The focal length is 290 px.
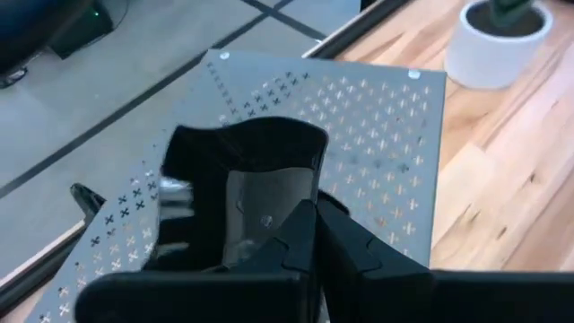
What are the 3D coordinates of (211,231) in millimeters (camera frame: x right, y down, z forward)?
(-49, 42, 182)

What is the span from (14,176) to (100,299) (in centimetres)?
228.3

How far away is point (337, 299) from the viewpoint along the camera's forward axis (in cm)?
7.5

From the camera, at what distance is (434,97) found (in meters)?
0.217

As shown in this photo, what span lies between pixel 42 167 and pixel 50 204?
11.97 inches

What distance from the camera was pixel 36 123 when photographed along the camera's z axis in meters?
1.910

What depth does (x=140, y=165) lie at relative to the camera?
224mm

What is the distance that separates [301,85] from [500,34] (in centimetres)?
26.7

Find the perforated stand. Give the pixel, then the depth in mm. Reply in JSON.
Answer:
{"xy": [377, 107], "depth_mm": 219}

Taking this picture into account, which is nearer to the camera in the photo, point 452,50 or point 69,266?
point 69,266

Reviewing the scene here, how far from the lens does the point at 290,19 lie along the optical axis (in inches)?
82.83

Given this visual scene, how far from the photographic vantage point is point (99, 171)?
160.9 centimetres

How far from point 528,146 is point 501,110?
0.057m

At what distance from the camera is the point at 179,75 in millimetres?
1955

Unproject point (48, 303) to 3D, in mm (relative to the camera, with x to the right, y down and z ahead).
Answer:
(-149, 86, 178)

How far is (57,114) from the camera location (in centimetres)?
193.2

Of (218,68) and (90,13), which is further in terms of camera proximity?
(90,13)

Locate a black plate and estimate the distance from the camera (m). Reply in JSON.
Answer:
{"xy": [242, 187], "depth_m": 0.186}

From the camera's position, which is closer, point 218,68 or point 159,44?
point 218,68
